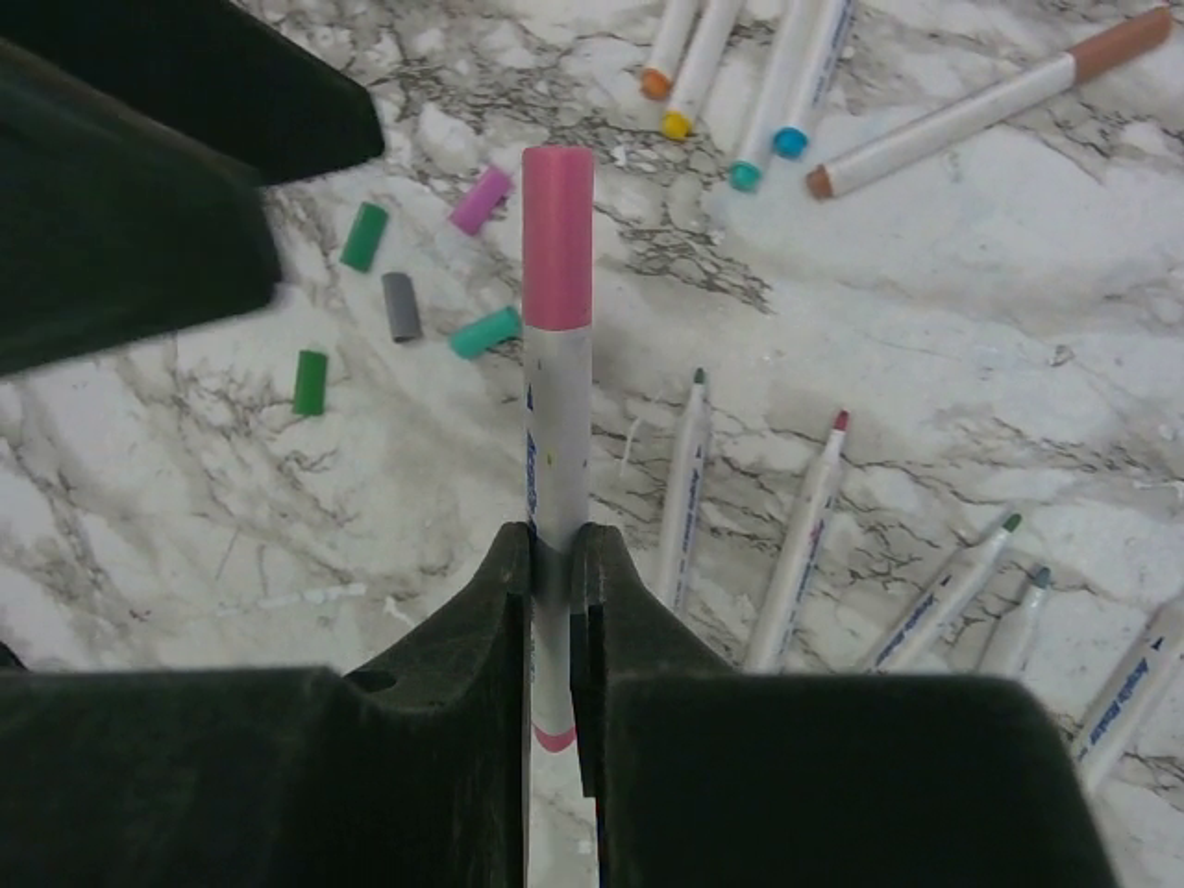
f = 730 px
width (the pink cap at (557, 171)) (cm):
1
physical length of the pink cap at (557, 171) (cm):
3
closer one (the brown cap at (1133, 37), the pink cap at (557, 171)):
pink cap
